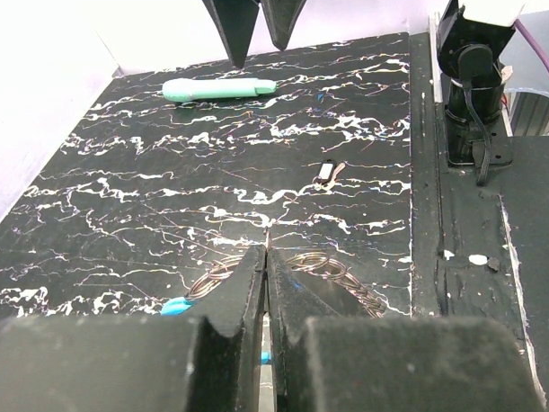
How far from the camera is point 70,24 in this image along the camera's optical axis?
0.79m

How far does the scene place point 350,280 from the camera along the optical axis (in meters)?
0.38

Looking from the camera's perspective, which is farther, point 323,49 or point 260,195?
point 323,49

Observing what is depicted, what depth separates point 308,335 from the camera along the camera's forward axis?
0.03 meters

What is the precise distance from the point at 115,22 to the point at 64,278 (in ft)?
2.06

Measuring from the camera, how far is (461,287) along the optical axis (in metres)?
0.35

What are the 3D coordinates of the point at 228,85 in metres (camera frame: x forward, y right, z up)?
(0.662, -0.086, 0.226)

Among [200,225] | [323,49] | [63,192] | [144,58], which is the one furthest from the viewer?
[144,58]

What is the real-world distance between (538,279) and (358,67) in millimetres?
446

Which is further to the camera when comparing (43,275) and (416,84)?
(416,84)

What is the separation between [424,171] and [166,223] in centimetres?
36.7

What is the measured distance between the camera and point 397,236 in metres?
0.41

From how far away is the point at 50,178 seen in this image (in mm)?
682

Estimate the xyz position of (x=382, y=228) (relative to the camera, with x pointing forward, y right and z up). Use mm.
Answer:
(417, 127, -27)

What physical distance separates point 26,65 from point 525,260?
888 mm

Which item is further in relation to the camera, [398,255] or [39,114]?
[39,114]

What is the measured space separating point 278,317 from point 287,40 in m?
0.28

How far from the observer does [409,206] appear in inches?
16.77

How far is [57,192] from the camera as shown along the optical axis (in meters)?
0.65

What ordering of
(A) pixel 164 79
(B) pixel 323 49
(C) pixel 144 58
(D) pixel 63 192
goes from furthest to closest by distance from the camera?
(C) pixel 144 58, (A) pixel 164 79, (B) pixel 323 49, (D) pixel 63 192

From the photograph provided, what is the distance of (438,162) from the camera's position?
46.1cm

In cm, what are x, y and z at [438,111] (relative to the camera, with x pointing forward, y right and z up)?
(51.9, 24.0, 13.9)

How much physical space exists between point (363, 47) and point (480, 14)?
0.32 metres
